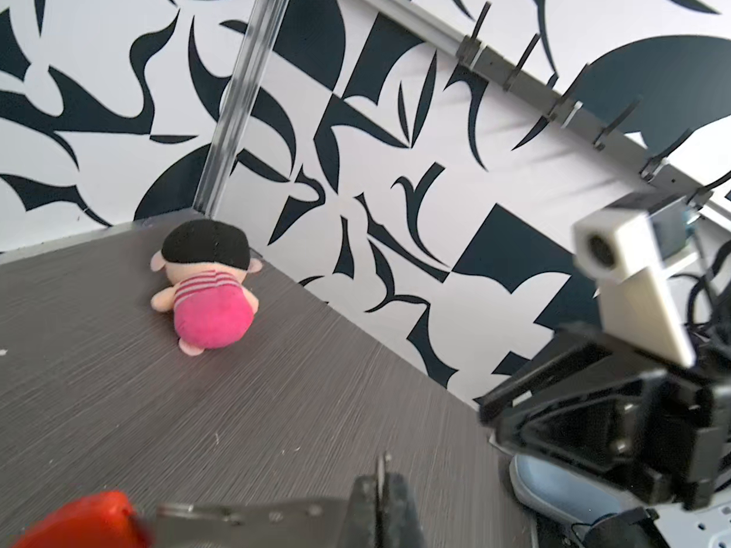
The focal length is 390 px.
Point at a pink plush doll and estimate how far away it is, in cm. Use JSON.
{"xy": [204, 260], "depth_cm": 51.8}
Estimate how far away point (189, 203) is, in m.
0.766
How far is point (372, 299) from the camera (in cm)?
76.5
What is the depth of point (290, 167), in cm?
73.2
